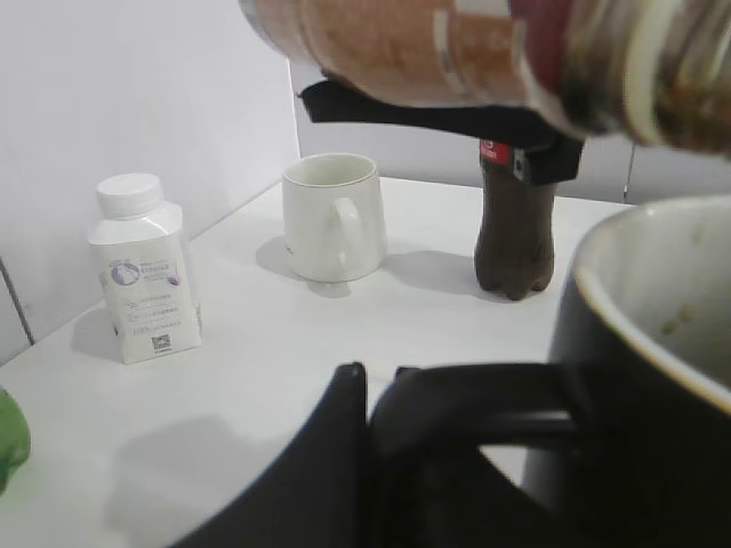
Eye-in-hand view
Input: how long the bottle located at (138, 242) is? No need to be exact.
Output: I make the bottle located at (138, 242) about 13 cm.
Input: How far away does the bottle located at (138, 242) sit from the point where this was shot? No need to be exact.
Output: About 37 cm.
